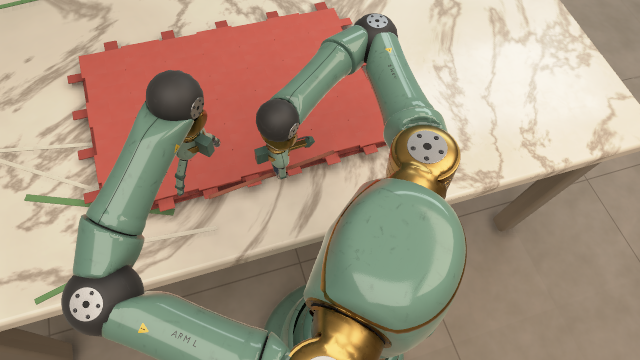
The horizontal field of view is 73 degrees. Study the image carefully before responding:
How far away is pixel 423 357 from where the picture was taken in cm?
156.5

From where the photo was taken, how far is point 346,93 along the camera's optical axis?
1.108 metres

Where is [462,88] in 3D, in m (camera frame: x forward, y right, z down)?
(1.183, 0.387, -0.248)

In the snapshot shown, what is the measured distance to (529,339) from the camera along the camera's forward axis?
1.624 m

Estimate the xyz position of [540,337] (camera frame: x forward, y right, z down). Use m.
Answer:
(1.631, 0.825, 0.589)

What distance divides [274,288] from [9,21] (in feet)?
3.798

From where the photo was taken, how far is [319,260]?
53.5 cm

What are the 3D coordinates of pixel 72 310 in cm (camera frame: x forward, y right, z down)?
(47.3, -26.8, 14.2)

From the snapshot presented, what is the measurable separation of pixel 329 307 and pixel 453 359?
1259 mm

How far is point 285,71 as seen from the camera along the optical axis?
1124mm

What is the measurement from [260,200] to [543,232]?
1374 millimetres

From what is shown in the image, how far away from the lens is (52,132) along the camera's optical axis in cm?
102.1

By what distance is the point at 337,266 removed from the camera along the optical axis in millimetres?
488

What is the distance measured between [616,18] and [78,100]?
2.766 metres

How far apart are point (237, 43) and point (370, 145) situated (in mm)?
451

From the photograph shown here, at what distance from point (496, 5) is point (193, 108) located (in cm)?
117.0

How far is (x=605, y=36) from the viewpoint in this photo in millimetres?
2396

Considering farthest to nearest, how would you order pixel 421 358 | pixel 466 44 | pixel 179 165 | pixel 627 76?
1. pixel 627 76
2. pixel 421 358
3. pixel 466 44
4. pixel 179 165

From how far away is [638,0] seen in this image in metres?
2.557

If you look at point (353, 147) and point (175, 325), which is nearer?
point (175, 325)

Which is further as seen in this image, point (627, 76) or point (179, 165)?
point (627, 76)

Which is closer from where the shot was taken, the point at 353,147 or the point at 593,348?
the point at 353,147

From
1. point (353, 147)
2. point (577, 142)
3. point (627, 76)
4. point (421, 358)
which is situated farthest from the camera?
point (627, 76)
